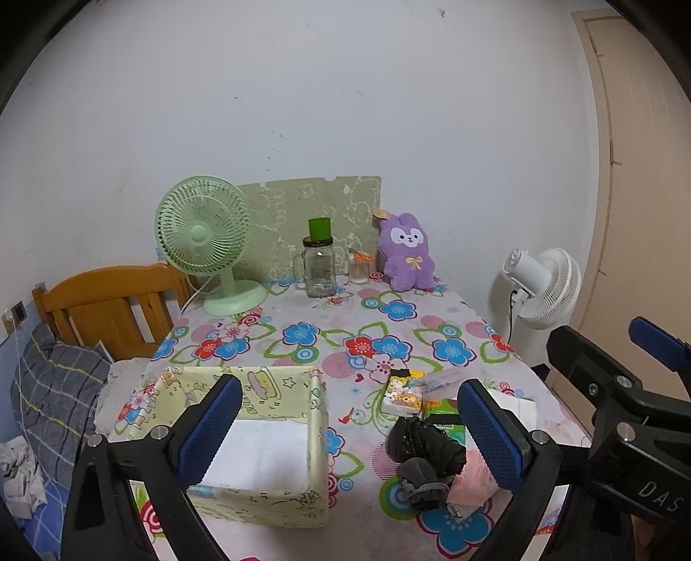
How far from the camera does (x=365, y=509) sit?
0.698 feet

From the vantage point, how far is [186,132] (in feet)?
1.69

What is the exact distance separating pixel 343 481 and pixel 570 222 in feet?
4.11

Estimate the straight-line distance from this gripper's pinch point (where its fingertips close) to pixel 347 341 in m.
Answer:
0.35

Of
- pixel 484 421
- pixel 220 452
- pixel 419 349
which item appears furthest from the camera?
pixel 419 349

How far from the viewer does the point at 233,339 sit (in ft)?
1.62

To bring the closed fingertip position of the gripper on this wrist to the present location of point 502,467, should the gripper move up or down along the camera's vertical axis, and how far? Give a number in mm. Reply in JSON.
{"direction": "down", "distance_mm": 20}

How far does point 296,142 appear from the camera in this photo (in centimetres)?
59.7

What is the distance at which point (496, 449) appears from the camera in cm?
7.1

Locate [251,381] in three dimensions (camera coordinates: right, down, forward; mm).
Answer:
(-110, 91, 279)

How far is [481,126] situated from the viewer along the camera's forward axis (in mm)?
622

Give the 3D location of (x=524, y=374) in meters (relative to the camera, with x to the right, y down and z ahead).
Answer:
(0.300, 0.125, 0.369)

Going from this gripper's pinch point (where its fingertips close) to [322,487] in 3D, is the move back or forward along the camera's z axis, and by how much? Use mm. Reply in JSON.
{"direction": "forward", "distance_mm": 43}

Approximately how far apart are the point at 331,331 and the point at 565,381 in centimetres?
137.5

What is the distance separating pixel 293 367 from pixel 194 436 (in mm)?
216

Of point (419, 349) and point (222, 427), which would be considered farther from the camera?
point (419, 349)

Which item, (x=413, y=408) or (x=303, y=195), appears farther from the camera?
(x=303, y=195)

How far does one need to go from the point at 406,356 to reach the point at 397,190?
0.48 metres

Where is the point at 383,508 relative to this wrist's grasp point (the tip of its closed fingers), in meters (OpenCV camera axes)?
(0.037, 0.181, 0.082)

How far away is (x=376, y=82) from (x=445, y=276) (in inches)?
25.44

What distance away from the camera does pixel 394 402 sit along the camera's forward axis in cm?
32.2

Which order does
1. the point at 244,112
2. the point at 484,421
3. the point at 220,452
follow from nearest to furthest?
the point at 484,421, the point at 220,452, the point at 244,112

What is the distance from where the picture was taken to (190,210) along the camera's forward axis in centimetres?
42.6

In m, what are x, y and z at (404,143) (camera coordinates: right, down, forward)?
(0.158, -0.441, 0.634)

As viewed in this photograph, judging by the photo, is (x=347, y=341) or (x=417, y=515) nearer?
(x=417, y=515)

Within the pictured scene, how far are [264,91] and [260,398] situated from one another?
0.71m

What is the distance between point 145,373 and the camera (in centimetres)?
38.7
